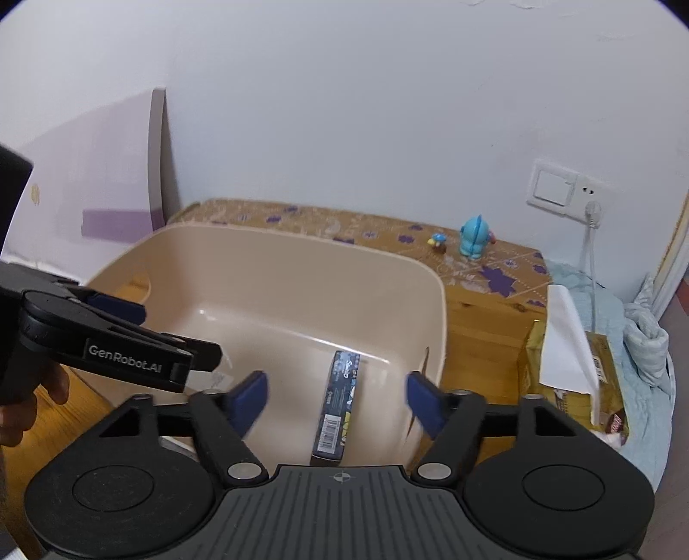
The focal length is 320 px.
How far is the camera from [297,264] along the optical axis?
305mm

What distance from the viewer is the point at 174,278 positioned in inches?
13.31

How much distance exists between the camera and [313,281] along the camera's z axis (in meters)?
0.310

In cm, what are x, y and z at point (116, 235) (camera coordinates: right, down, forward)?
(-61.1, -18.2, 69.8)

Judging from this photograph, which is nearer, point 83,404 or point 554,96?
point 83,404

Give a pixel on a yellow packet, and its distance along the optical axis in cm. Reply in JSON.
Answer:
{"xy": [608, 373], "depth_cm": 22.4}

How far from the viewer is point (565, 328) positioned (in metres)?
0.258

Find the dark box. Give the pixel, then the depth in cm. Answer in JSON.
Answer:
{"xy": [337, 405], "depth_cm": 26.0}

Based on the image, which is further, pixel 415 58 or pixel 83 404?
pixel 415 58

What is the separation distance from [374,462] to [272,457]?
0.085m

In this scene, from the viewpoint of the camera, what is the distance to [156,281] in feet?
1.038

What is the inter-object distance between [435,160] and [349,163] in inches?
6.35

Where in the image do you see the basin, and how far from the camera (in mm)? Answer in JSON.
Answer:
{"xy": [302, 275], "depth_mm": 310}

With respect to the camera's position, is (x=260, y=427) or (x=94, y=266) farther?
(x=94, y=266)

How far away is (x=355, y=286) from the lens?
11.68 inches

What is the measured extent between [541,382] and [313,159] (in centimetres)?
54.3

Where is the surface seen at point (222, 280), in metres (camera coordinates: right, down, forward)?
(-0.135, -0.025, 0.346)

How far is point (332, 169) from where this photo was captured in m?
0.586

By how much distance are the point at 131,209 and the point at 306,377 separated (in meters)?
0.665

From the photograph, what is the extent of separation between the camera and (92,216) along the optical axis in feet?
2.293
